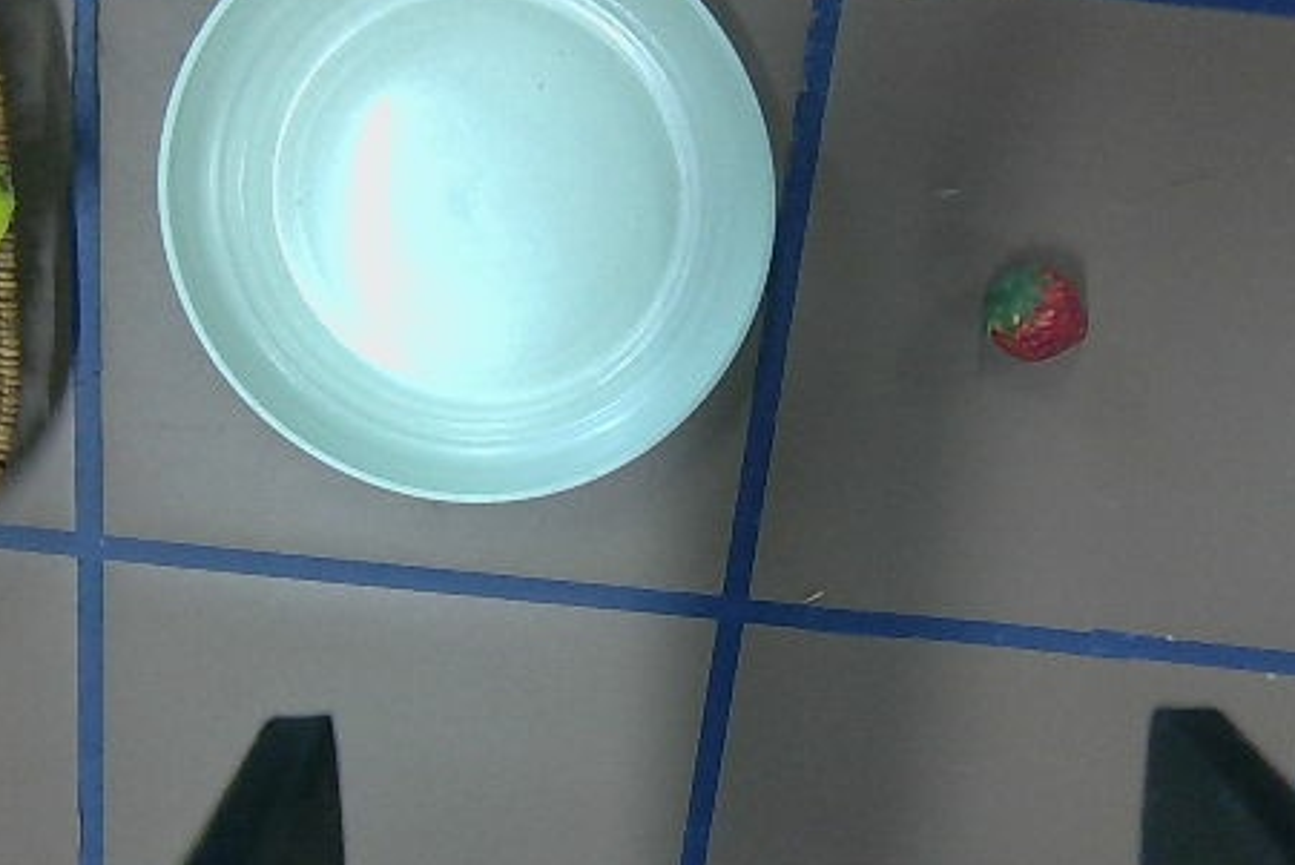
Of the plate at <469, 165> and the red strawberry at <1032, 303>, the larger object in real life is the plate.
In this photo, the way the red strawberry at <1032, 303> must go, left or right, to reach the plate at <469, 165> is left.
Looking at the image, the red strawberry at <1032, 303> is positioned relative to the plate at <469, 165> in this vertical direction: down.
